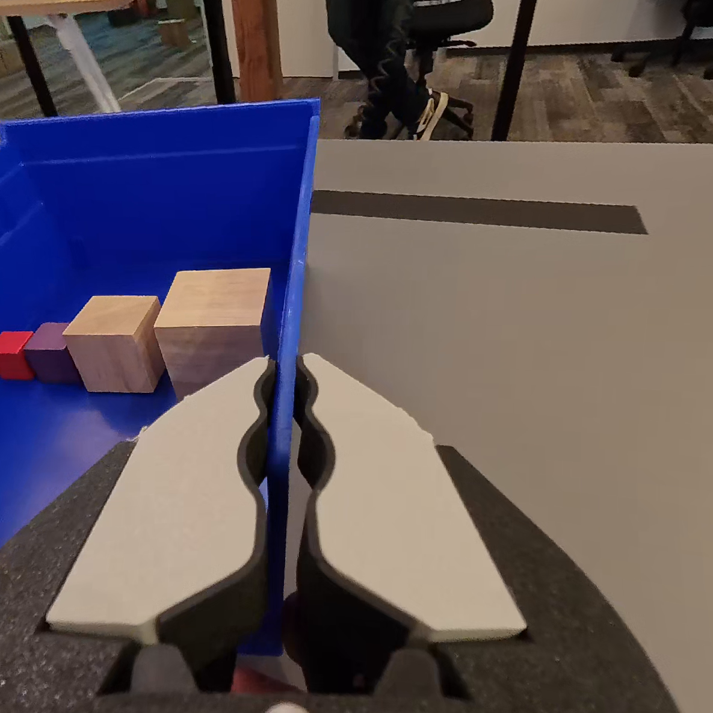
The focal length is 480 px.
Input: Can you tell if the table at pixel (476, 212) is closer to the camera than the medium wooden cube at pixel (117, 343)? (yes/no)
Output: No
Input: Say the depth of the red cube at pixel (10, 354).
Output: ~24.5 cm
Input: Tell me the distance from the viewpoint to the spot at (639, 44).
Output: ~394.0 cm
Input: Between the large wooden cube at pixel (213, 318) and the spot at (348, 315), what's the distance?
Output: ~11.2 cm
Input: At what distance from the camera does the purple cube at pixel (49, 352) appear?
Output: ~24.2 cm
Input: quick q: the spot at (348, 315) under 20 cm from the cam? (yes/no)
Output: No
